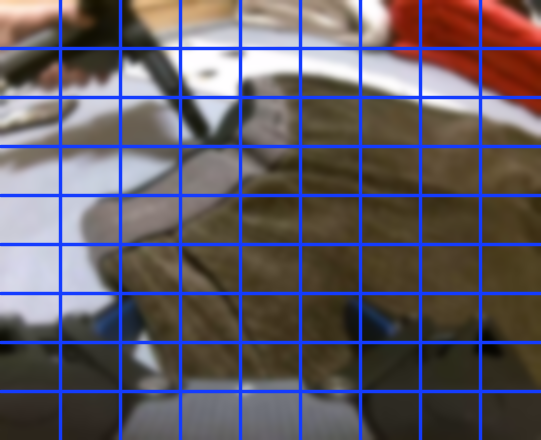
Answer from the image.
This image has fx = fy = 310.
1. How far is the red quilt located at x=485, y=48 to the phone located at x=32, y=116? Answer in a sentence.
The phone located at x=32, y=116 lies at a distance from the red quilt located at x=485, y=48 of about 38.0 inches.
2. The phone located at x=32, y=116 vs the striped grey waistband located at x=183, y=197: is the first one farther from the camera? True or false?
True
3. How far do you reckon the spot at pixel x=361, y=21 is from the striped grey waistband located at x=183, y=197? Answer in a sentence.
The estimated distance from the striped grey waistband located at x=183, y=197 to the spot at pixel x=361, y=21 is 30.4 inches.
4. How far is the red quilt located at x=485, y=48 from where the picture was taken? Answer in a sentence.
The camera is separated from the red quilt located at x=485, y=48 by 21.6 inches.
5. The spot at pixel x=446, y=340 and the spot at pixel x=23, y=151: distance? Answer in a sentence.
Measured point to point, the spot at pixel x=446, y=340 and the spot at pixel x=23, y=151 are 16.5 inches apart.
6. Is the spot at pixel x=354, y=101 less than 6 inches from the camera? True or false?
False
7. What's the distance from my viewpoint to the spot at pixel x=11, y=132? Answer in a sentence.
The spot at pixel x=11, y=132 is at a depth of 12.6 inches.
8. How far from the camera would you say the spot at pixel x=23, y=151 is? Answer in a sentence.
The spot at pixel x=23, y=151 appears at a camera distance of 10.9 inches.
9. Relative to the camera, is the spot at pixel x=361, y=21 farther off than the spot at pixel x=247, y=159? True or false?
True
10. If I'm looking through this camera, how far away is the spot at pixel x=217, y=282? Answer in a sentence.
The camera is separated from the spot at pixel x=217, y=282 by 5.8 inches.
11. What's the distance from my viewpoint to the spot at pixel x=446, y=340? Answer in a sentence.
The distance from the camera to the spot at pixel x=446, y=340 is 3.0 inches.
